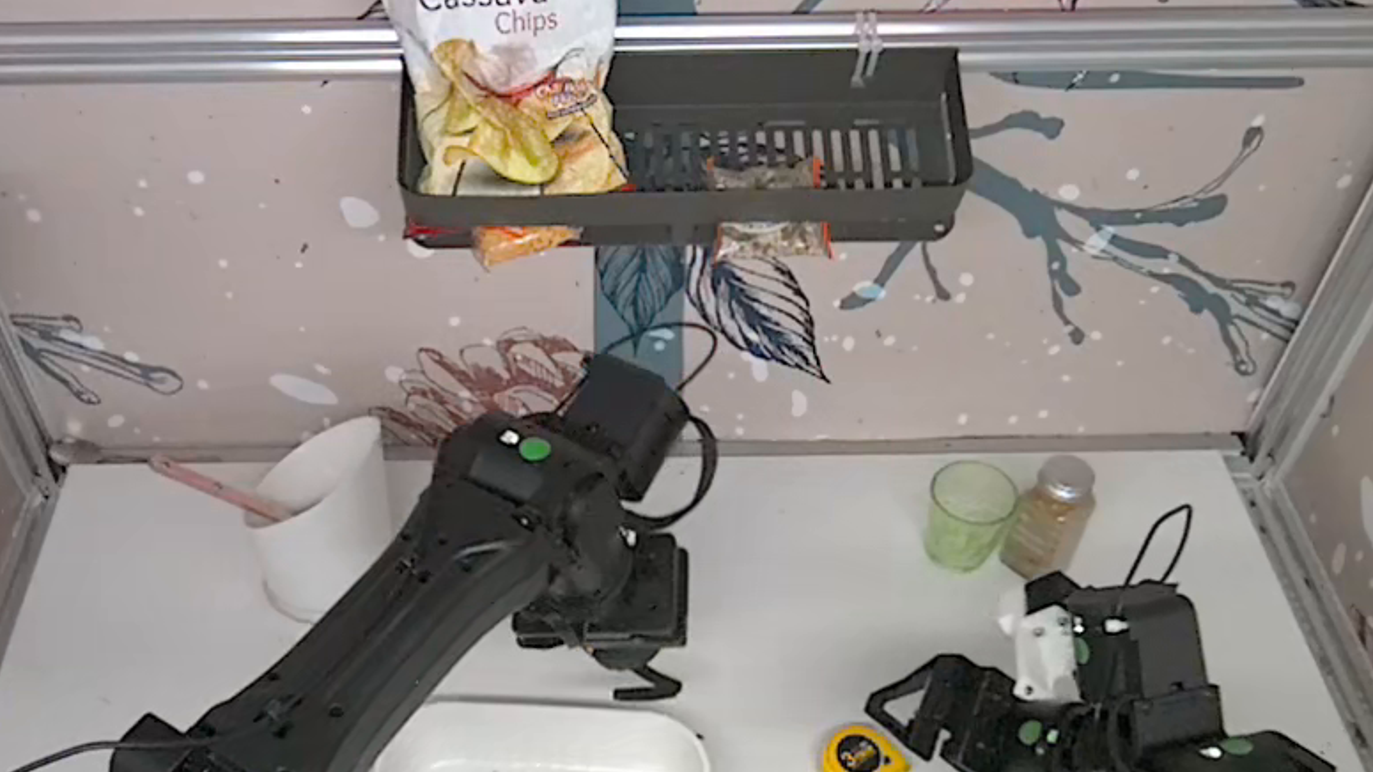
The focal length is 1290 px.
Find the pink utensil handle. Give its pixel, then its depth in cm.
(271, 509), 107.6 cm
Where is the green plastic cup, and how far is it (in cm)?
(971, 501), 115.0 cm
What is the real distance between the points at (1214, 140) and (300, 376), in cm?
82.6
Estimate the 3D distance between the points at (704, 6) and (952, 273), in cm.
35.3
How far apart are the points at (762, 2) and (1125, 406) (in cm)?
55.2
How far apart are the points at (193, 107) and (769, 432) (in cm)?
59.5
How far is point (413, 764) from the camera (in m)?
1.002
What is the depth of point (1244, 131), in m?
1.065
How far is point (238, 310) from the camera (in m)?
1.166
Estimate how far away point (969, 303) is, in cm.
118.9
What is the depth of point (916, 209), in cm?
93.9
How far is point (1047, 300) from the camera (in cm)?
119.6
